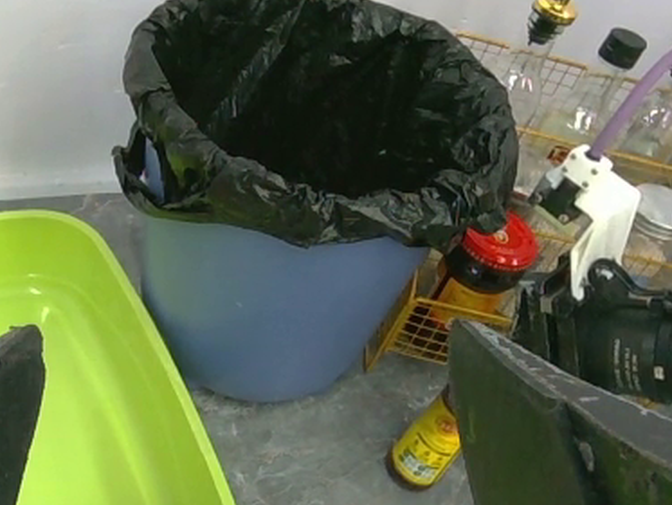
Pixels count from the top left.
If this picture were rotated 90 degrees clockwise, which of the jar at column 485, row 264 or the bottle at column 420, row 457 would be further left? the bottle
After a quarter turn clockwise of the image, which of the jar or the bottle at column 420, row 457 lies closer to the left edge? the bottle
